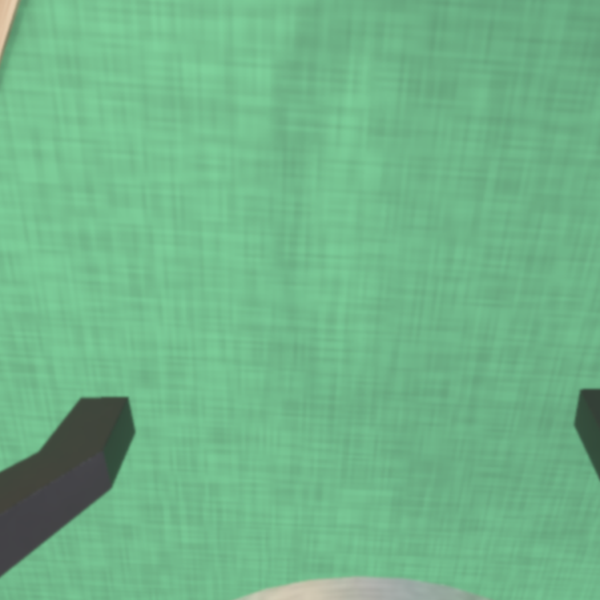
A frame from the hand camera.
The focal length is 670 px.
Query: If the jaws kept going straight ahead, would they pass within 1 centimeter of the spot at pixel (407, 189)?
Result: nope
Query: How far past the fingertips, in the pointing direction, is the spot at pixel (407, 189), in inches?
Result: 3 inches
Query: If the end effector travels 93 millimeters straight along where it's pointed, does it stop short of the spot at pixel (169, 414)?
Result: nope
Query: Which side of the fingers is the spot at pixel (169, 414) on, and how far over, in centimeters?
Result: left by 6 centimeters
